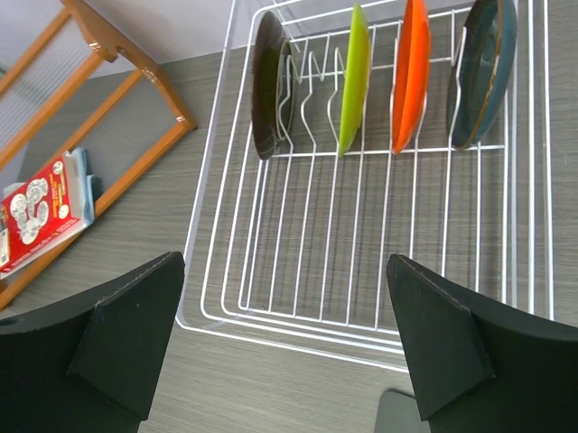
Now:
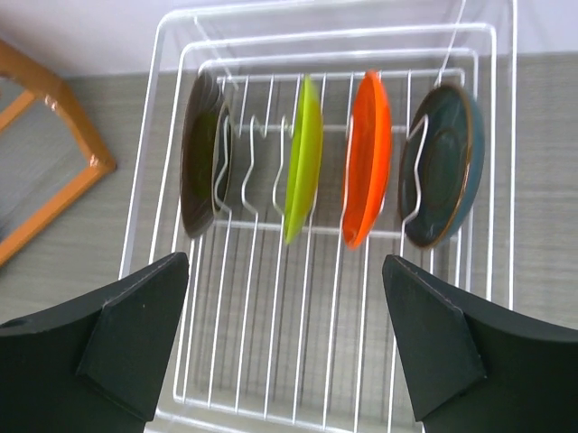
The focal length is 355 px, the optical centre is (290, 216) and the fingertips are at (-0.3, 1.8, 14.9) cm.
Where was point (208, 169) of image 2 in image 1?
[273, 94]
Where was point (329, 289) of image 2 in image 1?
[380, 210]
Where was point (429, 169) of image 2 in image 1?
[471, 81]
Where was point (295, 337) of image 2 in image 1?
[349, 255]
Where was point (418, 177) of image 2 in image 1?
[459, 83]
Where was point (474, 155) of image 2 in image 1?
[504, 47]
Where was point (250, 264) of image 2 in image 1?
[308, 193]
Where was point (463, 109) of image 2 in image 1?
[496, 8]
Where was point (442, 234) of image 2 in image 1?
[477, 126]
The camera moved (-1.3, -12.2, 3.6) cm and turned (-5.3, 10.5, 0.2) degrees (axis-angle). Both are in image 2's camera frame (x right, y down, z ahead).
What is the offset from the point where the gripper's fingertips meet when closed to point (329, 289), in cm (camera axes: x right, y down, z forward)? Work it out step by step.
In image 1: (380, 210)
Lens distortion: small
Corrected for the turn = (380, 210) rotated by (5.3, -10.5, -0.2) degrees = (313, 177)
Disparity in y = 177 - 289 = -112 px
Pixels from centre = 177 - 216 = -39 px
Depth = (focal length · move down - pixels from centre · move ahead) / disparity = (355 · (-12.2) - (-39) · 3.6) / (-112) = (-4331 - (-140.4)) / (-112) = -4190.6 / (-112) = 37.4 cm
Right of the camera = (x - centre x) · depth / focal length = (329 - 290) · 37.4 / 355 = 4.1 cm
Down from the camera = (y - centre y) · depth / focal length = (289 - 216) · 37.4 / 355 = 7.7 cm
Offset = (right, down, depth) - fingertips = (4.1, 7.7, 37.4) - (-0.3, 1.8, 14.9) = (4.4, 5.9, 22.5) cm
Between the fingers? no
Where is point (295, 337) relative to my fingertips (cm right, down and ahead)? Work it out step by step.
In image 1: (349, 255)
Lens distortion: small
Corrected for the turn = (349, 255) rotated by (5.3, -10.5, -0.2) degrees = (283, 222)
Disparity in y = 222 - 337 = -115 px
Pixels from centre = 222 - 216 = 6 px
Depth = (focal length · move down - pixels from centre · move ahead) / disparity = (355 · (-12.2) - 6 · 3.6) / (-115) = (-4331 - 21.6) / (-115) = -4352.6 / (-115) = 37.8 cm
Right of the camera = (x - centre x) · depth / focal length = (295 - 290) · 37.8 / 355 = 0.5 cm
Down from the camera = (y - centre y) · depth / focal length = (337 - 216) · 37.8 / 355 = 12.9 cm
Offset = (right, down, depth) - fingertips = (0.5, 12.9, 37.8) - (-0.3, 1.8, 14.9) = (0.8, 11.1, 22.9) cm
Between the fingers? no
